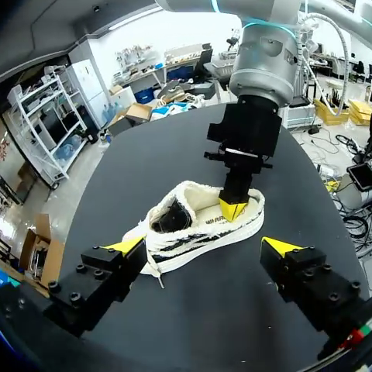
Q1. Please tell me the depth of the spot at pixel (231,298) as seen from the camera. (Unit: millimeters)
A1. Approximately 196 mm

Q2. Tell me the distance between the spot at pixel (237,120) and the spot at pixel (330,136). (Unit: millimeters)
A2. Approximately 1959 mm

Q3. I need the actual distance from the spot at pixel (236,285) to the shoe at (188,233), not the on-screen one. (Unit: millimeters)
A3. Approximately 122 mm

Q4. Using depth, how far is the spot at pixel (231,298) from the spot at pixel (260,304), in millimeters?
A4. Approximately 45 mm

